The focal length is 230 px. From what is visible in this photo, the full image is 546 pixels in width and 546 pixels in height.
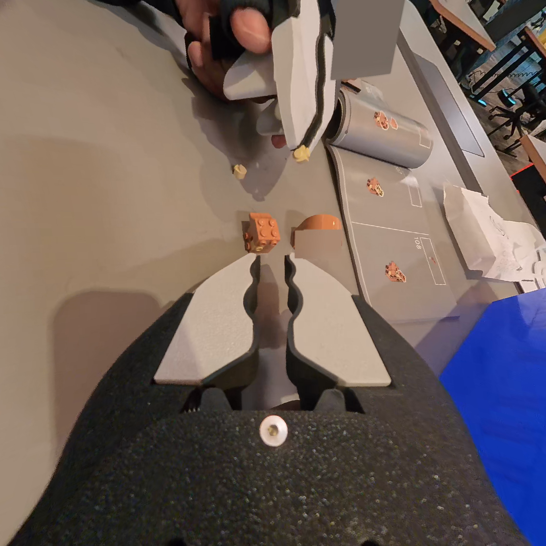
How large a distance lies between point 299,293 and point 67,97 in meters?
0.203

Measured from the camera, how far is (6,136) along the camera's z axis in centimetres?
13.1

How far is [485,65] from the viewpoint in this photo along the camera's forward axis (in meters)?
3.772

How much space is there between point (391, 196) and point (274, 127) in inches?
6.13

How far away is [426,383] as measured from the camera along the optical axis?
64 mm

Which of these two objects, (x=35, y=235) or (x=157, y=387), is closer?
(x=157, y=387)

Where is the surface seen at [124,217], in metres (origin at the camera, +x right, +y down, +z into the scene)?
(-0.092, -0.034, 0.142)

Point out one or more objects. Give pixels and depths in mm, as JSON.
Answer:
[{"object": "open instruction booklet", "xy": [399, 266], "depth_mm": 226}, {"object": "grey table", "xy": [88, 206], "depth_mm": 136}, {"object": "orange studded brick block", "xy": [262, 233], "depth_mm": 150}, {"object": "blue bin", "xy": [502, 384], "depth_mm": 147}]

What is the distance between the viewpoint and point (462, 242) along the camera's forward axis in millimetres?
275

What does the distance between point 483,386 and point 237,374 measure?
0.596 feet

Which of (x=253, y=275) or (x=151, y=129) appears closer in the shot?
(x=253, y=275)

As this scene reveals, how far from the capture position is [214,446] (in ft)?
0.155

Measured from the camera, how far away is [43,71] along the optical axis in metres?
0.152

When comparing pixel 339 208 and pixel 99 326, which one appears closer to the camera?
pixel 99 326

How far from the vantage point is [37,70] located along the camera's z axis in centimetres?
15.1

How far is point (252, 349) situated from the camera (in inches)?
2.83

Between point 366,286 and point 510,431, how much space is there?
0.115 m

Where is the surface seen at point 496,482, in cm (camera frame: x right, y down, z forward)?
(9.6, 9.0, 9.9)
